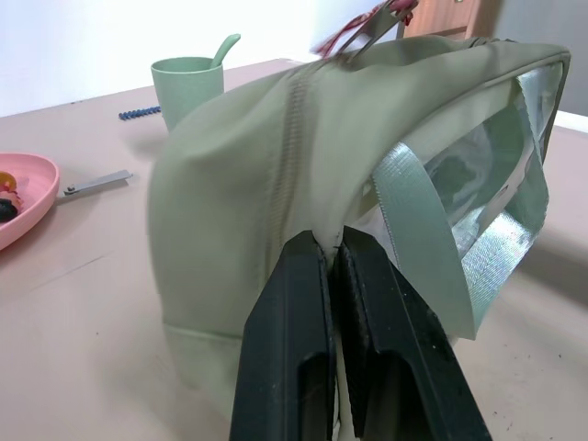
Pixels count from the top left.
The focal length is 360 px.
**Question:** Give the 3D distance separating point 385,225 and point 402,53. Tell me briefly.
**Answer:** roughly 6.9 centimetres

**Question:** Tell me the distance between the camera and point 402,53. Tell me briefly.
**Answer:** Maybe 13.4 centimetres.

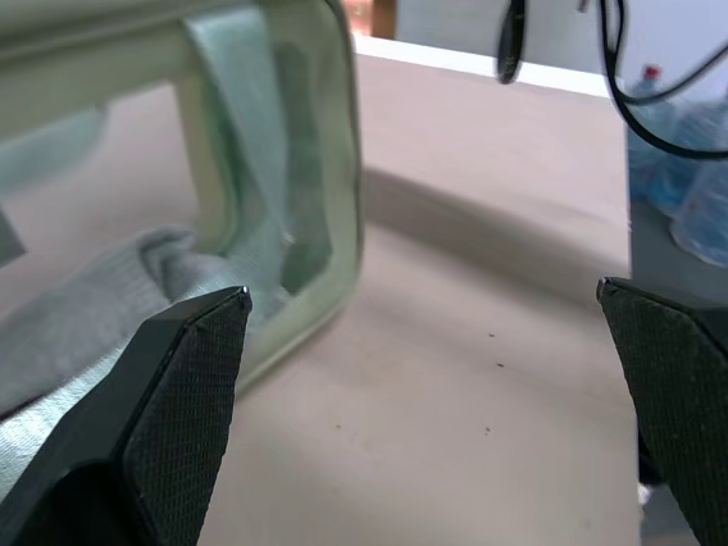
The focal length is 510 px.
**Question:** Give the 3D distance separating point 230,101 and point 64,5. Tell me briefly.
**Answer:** roughly 5.9 centimetres

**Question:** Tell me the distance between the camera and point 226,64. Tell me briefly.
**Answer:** Maybe 16.6 centimetres.

